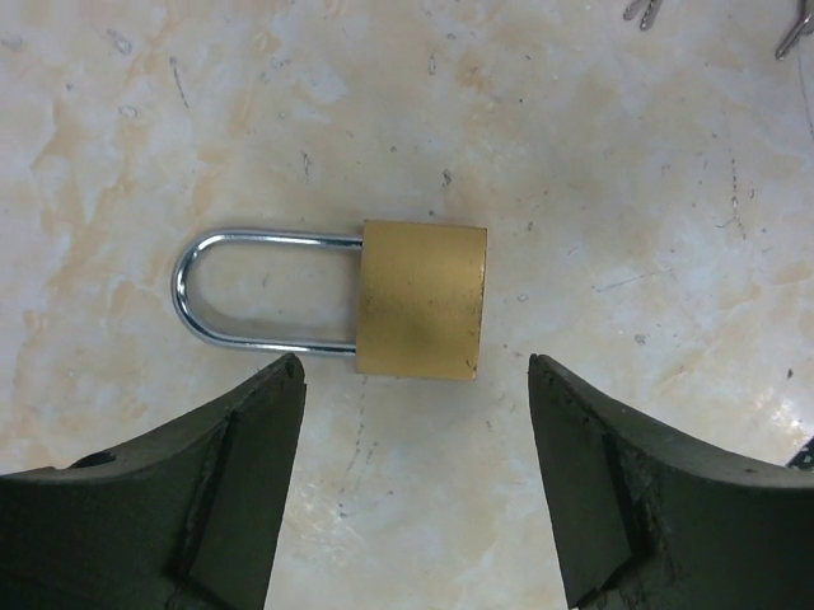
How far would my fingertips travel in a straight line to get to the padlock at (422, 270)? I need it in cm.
4.3 centimeters
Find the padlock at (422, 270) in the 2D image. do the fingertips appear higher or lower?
lower
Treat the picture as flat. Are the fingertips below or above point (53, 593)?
above
